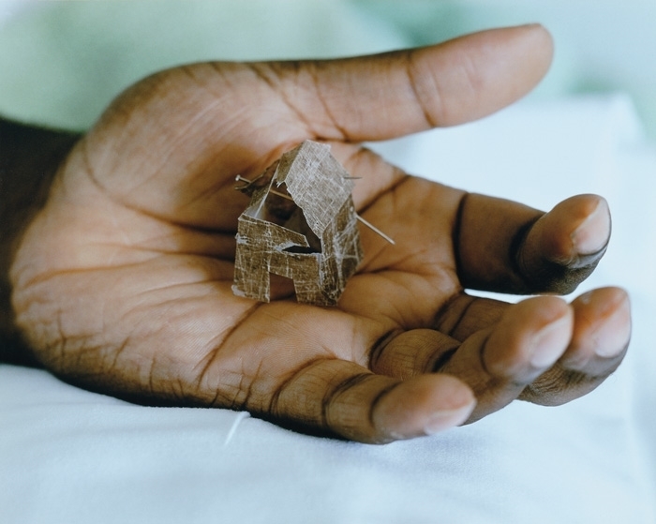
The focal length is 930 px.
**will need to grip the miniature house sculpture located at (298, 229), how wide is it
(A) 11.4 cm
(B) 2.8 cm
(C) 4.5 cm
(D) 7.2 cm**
B

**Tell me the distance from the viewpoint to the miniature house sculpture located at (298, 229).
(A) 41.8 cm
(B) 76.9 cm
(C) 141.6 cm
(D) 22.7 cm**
D

